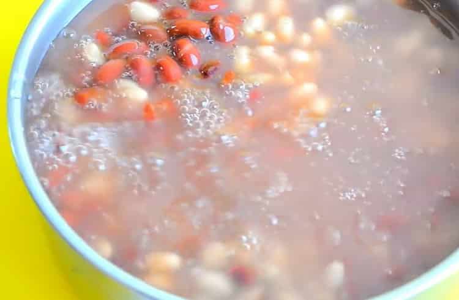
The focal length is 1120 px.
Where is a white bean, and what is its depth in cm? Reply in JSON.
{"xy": [214, 284], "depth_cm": 38.5}
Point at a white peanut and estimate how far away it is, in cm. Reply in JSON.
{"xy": [131, 90], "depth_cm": 43.1}
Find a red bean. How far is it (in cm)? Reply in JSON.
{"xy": [126, 49], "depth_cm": 44.5}
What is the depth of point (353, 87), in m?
0.441
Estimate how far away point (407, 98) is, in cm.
43.9
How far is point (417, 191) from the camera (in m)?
0.412
